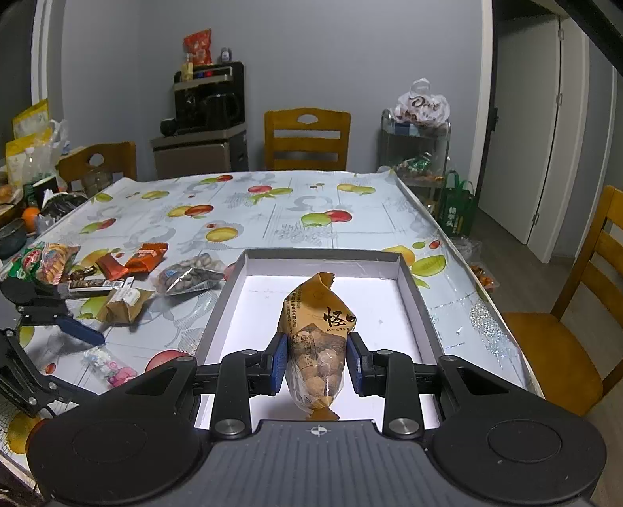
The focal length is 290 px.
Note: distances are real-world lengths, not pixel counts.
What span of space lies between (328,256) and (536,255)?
2392 millimetres

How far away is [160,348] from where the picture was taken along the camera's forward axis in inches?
10.33

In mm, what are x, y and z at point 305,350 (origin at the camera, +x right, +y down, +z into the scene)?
(-3, 43, 126)

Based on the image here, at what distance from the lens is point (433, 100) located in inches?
46.46

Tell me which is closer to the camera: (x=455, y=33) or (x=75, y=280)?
(x=75, y=280)

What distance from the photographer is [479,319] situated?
26.4 centimetres

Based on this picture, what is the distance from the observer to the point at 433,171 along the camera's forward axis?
1.419 meters

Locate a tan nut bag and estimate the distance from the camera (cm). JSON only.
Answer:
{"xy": [318, 345], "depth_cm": 12.8}

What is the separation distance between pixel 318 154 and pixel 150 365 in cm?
140.4

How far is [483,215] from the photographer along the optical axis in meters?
2.559

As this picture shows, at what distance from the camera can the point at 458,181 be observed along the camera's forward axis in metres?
1.563

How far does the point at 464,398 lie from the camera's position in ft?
0.199

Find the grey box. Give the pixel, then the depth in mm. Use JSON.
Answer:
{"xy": [416, 298], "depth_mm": 279}

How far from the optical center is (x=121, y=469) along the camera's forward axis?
1.34 inches

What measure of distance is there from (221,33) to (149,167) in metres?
0.942

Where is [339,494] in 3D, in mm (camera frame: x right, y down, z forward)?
(4, 39, 36)

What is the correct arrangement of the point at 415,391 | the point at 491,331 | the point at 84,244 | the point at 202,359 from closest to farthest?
the point at 415,391
the point at 202,359
the point at 491,331
the point at 84,244

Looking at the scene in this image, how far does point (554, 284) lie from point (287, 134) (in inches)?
80.20

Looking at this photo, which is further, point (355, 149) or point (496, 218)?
point (496, 218)

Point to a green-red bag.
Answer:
(43, 261)
